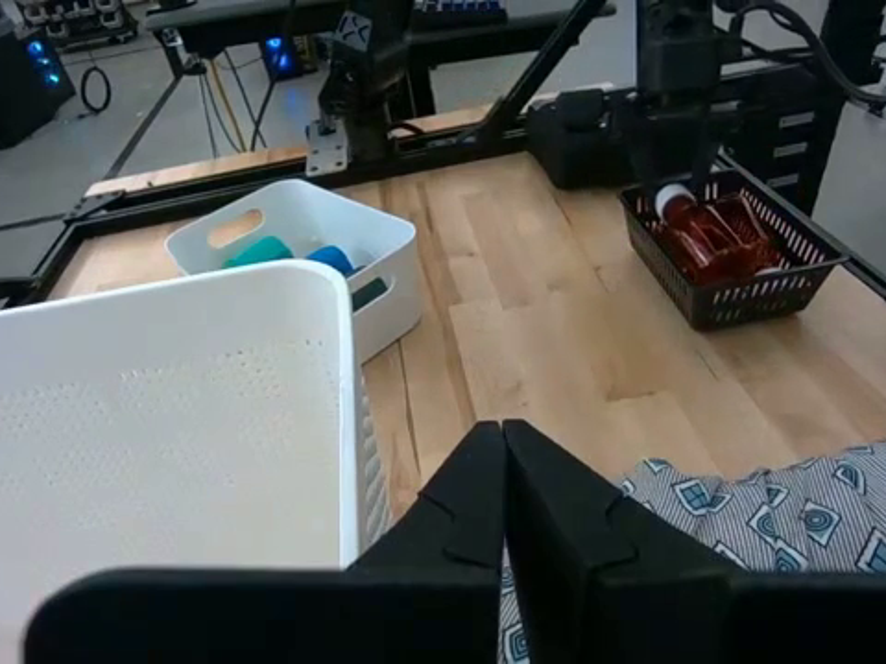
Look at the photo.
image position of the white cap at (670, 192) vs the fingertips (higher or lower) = higher
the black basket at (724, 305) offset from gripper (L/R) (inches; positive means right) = +7.4
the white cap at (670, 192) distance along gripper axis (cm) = 39.9
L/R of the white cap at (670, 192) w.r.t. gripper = right
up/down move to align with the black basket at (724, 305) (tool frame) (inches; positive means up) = -2.7
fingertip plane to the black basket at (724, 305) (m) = 0.315
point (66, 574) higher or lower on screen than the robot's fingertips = lower
